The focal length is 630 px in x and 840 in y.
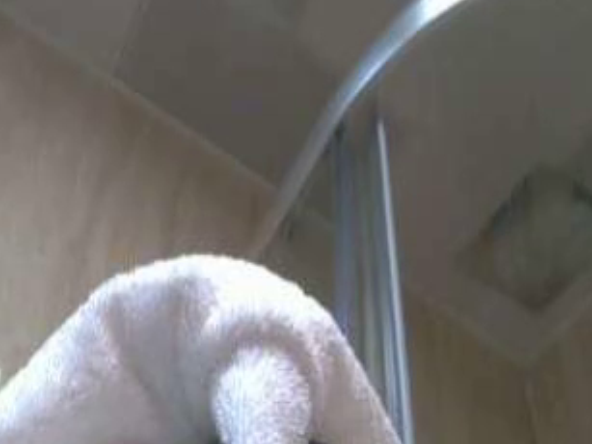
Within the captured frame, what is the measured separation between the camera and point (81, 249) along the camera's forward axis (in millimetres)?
1126

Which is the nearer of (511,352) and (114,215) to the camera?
(114,215)

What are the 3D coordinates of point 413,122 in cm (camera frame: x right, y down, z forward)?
(25.0, -15.9, 139.7)

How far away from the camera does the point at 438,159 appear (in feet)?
4.694

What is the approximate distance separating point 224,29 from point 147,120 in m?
0.238

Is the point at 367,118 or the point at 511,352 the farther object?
the point at 511,352

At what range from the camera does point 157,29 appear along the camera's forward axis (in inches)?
53.69

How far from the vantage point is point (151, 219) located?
1.264 m

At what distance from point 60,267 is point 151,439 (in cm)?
91.5

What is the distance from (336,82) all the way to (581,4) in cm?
47.8

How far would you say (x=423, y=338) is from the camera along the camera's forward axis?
5.023 feet

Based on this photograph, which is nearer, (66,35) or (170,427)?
(170,427)

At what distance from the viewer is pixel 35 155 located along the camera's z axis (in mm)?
1183

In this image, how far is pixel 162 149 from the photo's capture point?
1.397m

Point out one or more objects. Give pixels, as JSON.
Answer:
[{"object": "towel", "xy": [261, 419]}]

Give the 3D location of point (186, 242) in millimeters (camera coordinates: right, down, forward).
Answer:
(-226, 31, 1273)

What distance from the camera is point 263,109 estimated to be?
1.436m

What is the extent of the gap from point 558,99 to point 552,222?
24.3cm
